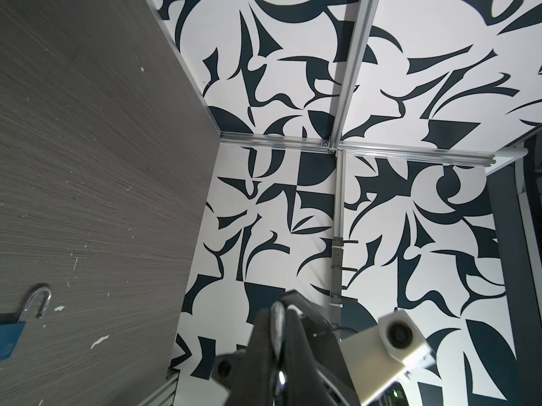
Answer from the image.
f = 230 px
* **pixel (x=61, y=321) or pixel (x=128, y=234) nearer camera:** Pixel (x=61, y=321)
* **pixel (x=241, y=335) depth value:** 702 mm
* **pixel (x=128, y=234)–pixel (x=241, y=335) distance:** 452 mm
